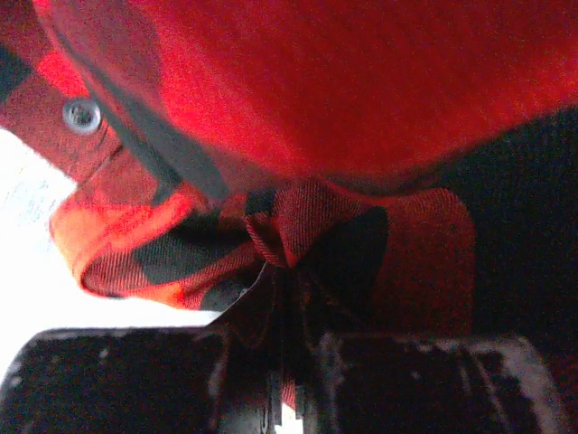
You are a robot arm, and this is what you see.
### Tell me the distance from the viewpoint to the surface at <101, 285>. Answer in millimeters. Just the number.
134

### closer one? the surface at <254, 316> / the surface at <222, 277>
surface at <254, 316>

### Find the distance between the surface at <32, 221> and the camera. Answer in millimeters. Just the number.
146

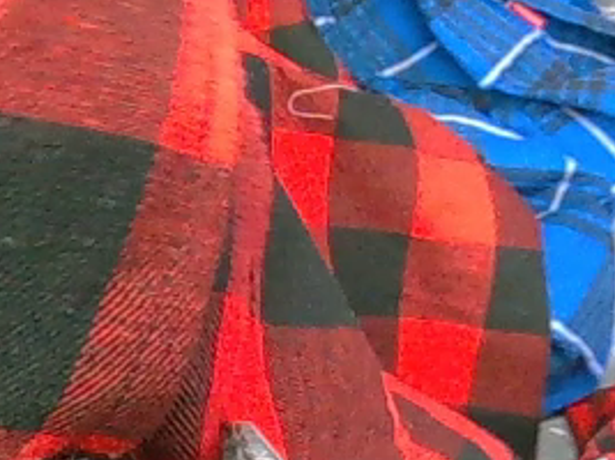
### Tell me the distance from the viewpoint to the surface at <153, 240>. Answer in millimeters. Just the number.
122

### closer one? the surface at <61, 435> / the surface at <567, 284>
surface at <61, 435>

### Find the distance between the surface at <385, 212> and the camera. Answer in millimeters. Just the number.
416

